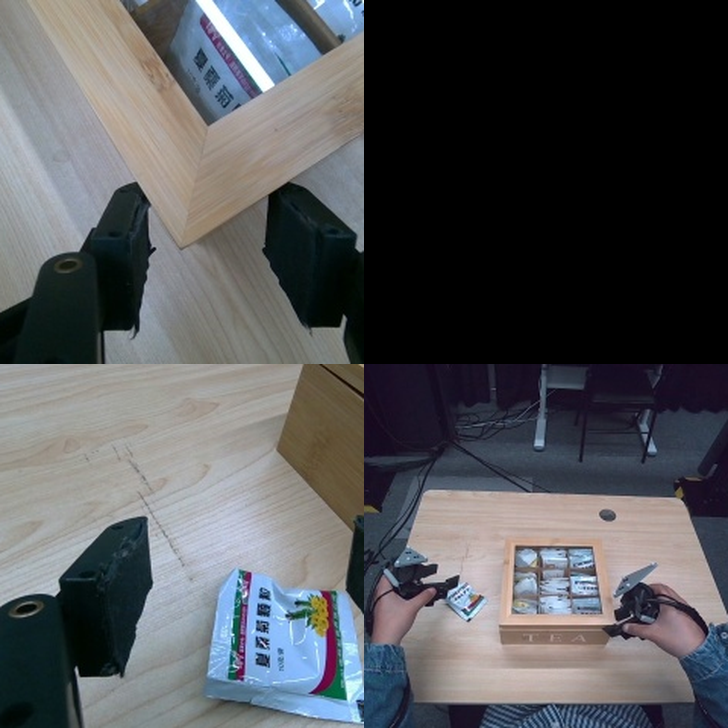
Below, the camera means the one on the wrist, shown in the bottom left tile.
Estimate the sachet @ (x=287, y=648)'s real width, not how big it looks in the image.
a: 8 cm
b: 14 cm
a: 8 cm
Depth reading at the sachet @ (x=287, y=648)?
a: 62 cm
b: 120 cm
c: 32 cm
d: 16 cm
d: 16 cm
